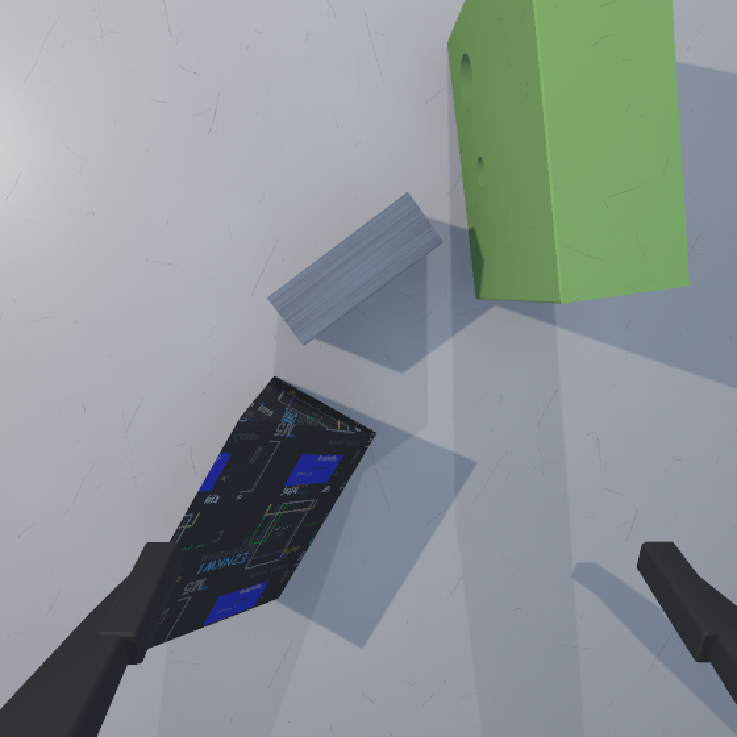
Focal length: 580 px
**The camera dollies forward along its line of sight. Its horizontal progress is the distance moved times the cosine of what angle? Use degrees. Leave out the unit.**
82

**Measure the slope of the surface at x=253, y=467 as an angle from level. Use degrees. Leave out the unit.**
59

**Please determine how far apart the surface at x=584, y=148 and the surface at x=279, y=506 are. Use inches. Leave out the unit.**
6

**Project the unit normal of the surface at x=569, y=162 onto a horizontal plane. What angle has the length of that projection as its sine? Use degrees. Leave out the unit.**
0

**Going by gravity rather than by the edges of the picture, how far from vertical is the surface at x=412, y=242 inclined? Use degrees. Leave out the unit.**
90

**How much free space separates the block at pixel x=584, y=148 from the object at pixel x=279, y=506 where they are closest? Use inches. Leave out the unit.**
3

